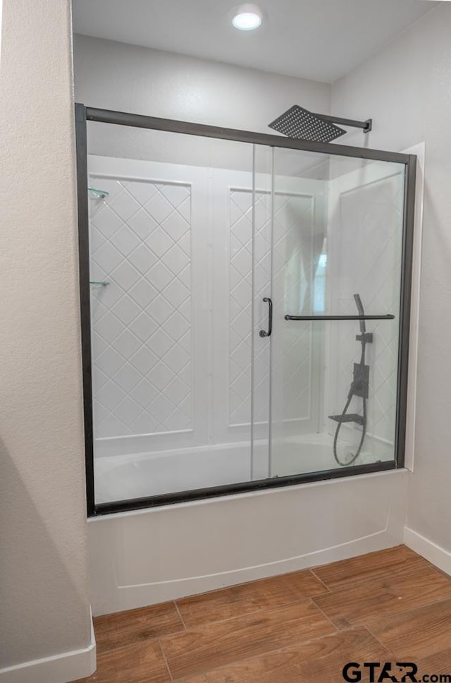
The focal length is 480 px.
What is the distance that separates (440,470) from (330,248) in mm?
1119

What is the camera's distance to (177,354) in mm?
2699

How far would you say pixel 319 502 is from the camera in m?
2.13

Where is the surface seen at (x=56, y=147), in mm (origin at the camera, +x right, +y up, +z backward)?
(-479, 551, -1360)

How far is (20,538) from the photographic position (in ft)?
4.67

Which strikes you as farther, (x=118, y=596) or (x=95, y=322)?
(x=95, y=322)

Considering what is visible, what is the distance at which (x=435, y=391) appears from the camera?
2.17 meters

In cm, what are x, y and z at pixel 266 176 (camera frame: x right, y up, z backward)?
(18, 70, -205)

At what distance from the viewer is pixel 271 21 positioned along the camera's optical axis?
2238 millimetres

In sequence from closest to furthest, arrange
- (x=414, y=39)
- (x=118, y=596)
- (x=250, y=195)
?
1. (x=118, y=596)
2. (x=414, y=39)
3. (x=250, y=195)

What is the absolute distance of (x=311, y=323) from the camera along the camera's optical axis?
2193mm

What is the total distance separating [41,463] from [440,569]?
69.8 inches

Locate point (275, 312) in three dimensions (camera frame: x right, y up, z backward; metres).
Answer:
(0.22, 0.13, -2.12)

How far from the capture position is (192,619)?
70.6 inches

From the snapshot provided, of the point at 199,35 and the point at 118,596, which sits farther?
the point at 199,35

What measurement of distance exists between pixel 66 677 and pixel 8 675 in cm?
18

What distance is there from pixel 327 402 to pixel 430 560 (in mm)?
841

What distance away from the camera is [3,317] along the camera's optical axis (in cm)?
136

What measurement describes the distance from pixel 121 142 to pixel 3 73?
47.0 inches

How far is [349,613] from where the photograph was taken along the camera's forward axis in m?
1.83

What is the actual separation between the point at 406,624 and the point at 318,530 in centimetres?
49

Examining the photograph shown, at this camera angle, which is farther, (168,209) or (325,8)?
(168,209)

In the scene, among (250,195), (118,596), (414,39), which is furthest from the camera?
(250,195)
